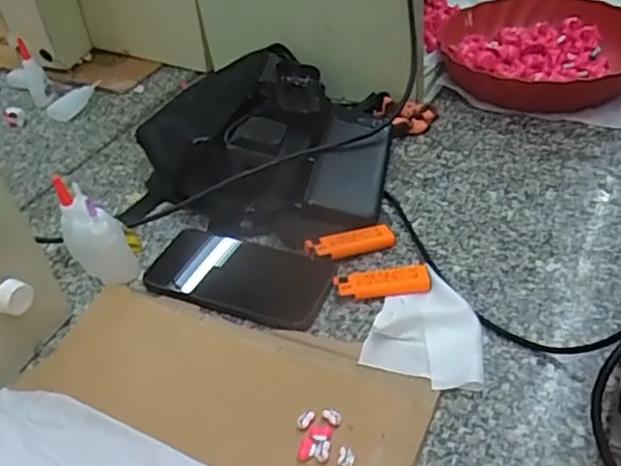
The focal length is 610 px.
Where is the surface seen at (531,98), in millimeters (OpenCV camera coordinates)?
(250, -151, 689)

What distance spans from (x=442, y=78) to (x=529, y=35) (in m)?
0.123

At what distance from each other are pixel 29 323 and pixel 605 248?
1.605ft

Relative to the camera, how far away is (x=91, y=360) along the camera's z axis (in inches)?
19.68

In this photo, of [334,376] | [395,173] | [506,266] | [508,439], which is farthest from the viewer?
[395,173]

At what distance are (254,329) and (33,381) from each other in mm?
178

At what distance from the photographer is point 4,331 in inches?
18.70

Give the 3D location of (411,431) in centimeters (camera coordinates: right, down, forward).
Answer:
(7.0, 13.6, 42.2)

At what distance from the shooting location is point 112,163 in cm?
73.4

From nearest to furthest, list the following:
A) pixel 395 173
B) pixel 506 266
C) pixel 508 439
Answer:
1. pixel 508 439
2. pixel 506 266
3. pixel 395 173

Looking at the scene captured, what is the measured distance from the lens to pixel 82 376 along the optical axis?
19.35 inches

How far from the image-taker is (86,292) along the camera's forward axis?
1.864 ft

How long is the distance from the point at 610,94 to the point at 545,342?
359 mm

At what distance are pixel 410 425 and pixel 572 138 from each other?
1.319 ft

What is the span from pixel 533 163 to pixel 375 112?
0.611 feet

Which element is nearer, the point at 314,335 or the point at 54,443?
the point at 54,443

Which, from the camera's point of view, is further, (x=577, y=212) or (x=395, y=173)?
(x=395, y=173)

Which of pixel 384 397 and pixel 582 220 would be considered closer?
pixel 384 397

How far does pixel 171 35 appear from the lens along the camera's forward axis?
90.3 centimetres

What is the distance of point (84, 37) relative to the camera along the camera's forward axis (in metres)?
0.948

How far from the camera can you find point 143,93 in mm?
862

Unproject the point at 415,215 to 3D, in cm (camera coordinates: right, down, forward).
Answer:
(10.2, -1.7, 59.7)

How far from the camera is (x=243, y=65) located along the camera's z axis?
74.5cm
